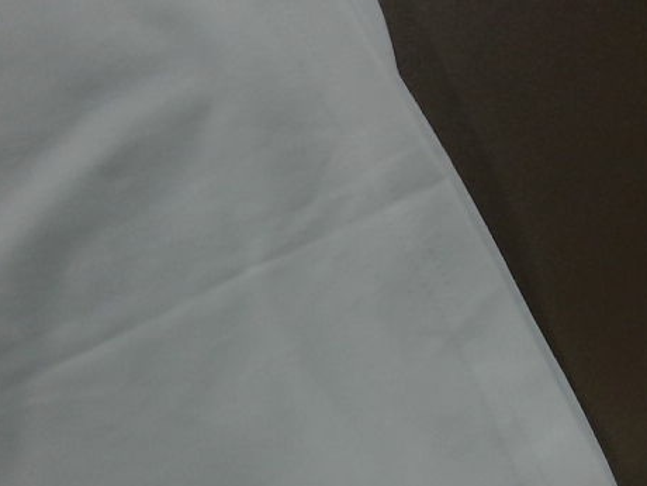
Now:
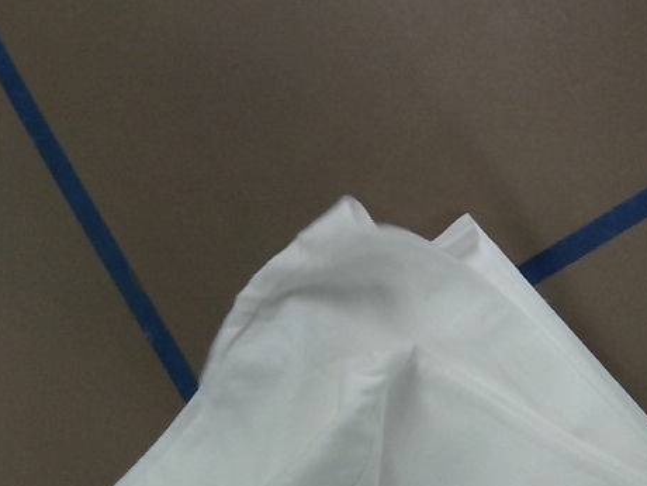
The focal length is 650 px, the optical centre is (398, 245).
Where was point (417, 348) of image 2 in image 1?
out of view
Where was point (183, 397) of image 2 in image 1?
out of view
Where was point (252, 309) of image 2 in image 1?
out of view
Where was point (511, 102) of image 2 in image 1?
out of view
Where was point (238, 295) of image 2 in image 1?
out of view
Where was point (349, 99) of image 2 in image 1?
out of view
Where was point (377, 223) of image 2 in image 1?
out of view
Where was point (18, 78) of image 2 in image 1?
out of view
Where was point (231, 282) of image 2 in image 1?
out of view
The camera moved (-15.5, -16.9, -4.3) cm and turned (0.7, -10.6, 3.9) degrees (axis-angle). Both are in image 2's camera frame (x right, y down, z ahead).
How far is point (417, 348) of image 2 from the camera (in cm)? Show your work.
In image 1: out of view, so can't triangulate
Estimated depth ~ 25.6 cm
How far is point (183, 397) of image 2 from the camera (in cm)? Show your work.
In image 1: out of view, so can't triangulate
Estimated depth ~ 27.3 cm
